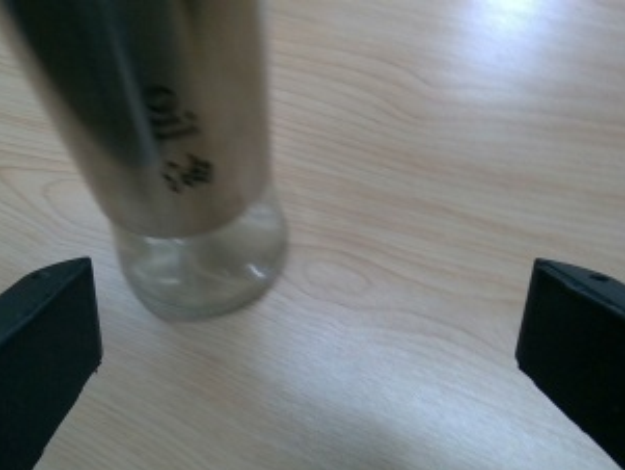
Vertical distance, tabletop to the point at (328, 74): 0.0 centimetres
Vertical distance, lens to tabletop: 15.0 centimetres
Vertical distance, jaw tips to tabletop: 5.1 centimetres
